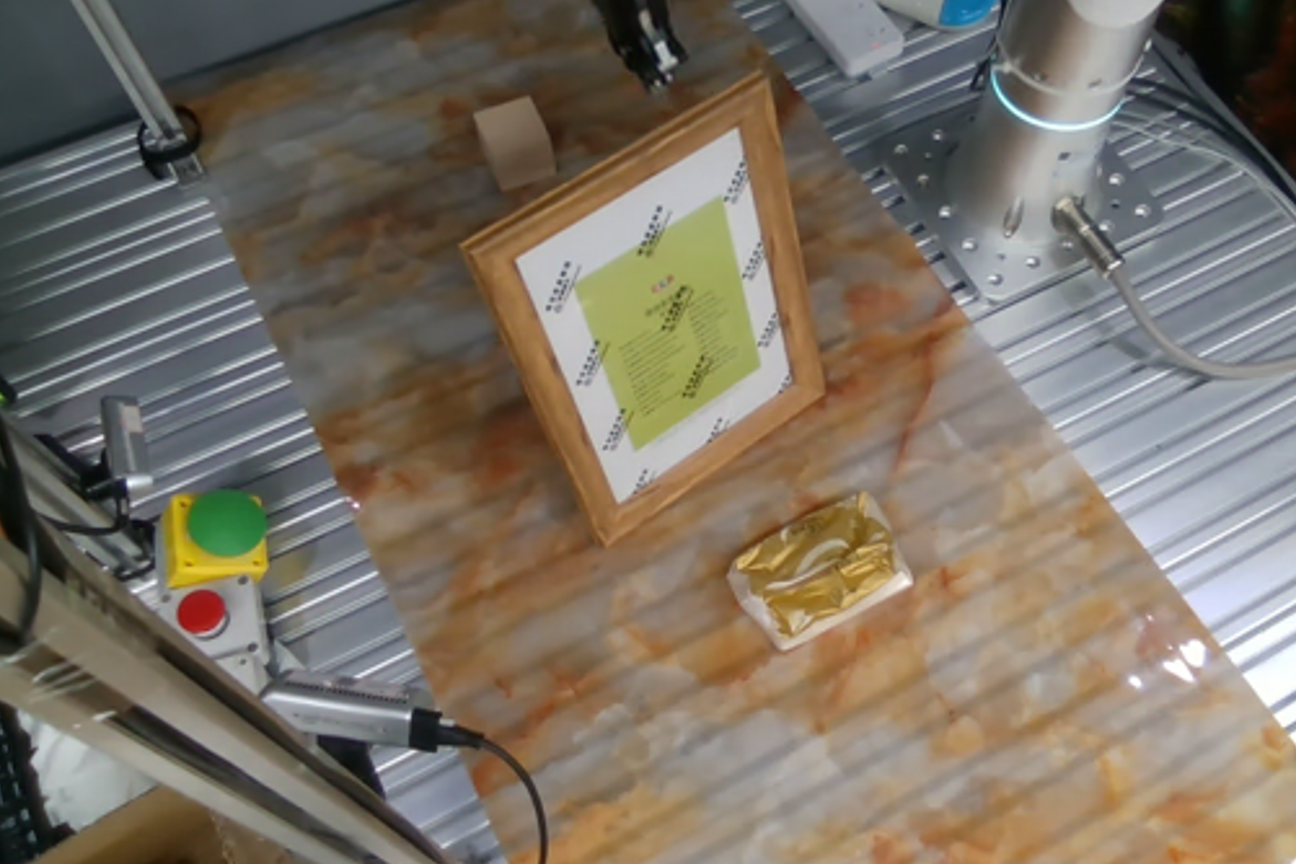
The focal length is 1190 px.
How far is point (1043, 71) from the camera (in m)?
1.028
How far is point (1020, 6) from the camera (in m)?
1.011
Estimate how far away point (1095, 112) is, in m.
1.071
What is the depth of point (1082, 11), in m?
0.958
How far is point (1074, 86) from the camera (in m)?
1.031
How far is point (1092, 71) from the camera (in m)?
1.016
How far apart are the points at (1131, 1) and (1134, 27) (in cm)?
3.7
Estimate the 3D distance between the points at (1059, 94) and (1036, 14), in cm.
8.0
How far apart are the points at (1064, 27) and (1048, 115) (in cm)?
10.1
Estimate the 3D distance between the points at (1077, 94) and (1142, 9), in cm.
9.7
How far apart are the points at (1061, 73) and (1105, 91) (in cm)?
5.3
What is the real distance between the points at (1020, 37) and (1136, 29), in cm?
9.6
